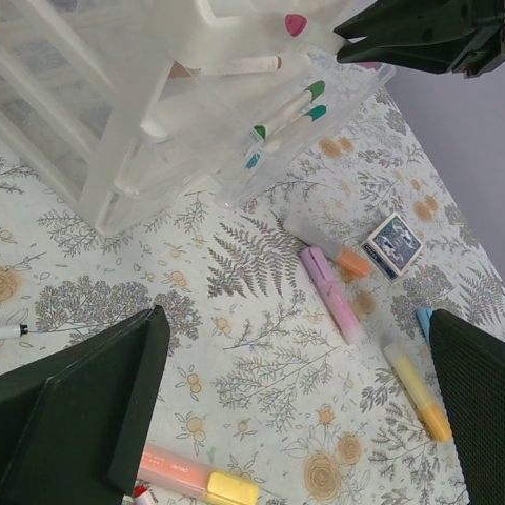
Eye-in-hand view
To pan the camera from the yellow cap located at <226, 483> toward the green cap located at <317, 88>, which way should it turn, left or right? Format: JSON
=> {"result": "right"}
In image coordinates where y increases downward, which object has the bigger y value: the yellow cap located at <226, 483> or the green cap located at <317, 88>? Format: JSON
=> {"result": "the yellow cap"}
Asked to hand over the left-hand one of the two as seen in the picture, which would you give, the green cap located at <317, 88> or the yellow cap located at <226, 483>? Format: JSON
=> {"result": "the yellow cap"}
